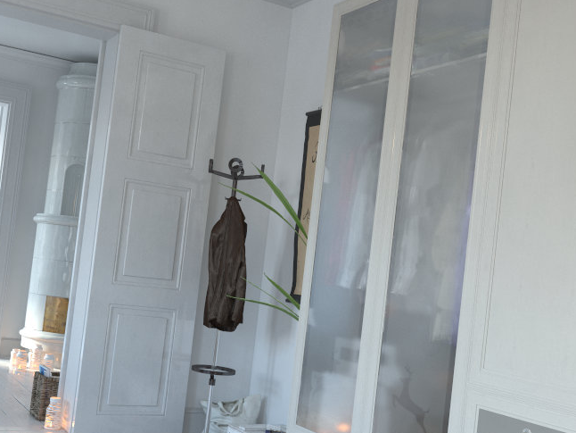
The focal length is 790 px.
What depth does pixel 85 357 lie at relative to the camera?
4317 millimetres

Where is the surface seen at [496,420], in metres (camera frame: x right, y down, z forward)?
(0.59, 0.59, 2.30)

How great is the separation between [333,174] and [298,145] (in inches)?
47.4

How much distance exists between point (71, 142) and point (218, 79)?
103 inches

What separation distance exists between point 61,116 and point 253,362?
328 cm

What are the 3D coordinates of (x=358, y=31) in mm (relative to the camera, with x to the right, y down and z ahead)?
(547, -1438, 6275)

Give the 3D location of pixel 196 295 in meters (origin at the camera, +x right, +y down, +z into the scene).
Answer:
(-0.55, 0.47, 4.68)

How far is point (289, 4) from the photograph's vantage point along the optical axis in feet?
16.7

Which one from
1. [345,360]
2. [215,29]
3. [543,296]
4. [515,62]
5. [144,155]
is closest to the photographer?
[543,296]

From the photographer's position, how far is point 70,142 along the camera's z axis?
22.7ft

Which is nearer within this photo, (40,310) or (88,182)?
(88,182)

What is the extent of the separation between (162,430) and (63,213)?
2972mm

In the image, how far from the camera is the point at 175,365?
15.1 ft

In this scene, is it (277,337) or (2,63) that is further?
(2,63)

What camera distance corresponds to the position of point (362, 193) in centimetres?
562

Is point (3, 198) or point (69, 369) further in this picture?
point (3, 198)

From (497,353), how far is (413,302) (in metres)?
2.56

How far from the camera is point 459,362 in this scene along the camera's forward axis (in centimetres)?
245

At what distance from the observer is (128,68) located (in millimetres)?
4469

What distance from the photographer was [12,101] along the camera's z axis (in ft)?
23.2

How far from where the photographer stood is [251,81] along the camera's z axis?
16.4 ft

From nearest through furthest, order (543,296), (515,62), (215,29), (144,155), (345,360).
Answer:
(543,296) → (515,62) → (144,155) → (215,29) → (345,360)

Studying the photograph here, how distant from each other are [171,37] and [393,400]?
8.60 ft
